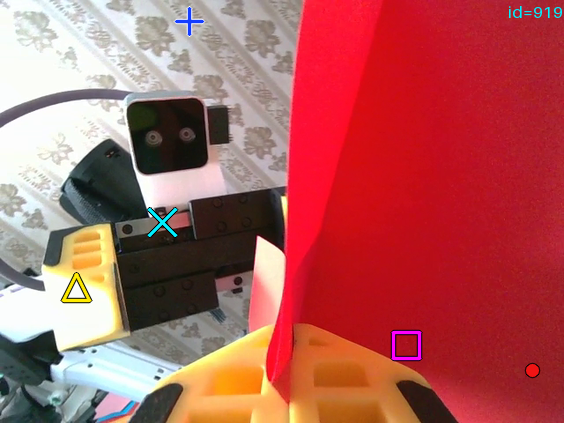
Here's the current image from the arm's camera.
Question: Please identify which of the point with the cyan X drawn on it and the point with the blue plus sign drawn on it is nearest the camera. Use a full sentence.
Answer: Between the point with the cyan X drawn on it and the point with the blue plus sign drawn on it, the lens is nearest to the point with the cyan X drawn on it.

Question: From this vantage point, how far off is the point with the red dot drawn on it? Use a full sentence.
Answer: By my estimate, the point with the red dot drawn on it is 147 mm from the camera.

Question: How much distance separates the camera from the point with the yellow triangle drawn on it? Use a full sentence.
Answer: The distance between the camera and the point with the yellow triangle drawn on it comes out to 128 mm.

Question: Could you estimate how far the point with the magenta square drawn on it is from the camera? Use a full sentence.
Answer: The camera is separated from the point with the magenta square drawn on it by 150 mm.

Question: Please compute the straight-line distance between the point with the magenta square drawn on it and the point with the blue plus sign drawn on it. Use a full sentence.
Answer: The 3D distance between the point with the magenta square drawn on it and the point with the blue plus sign drawn on it comes to 665 mm.

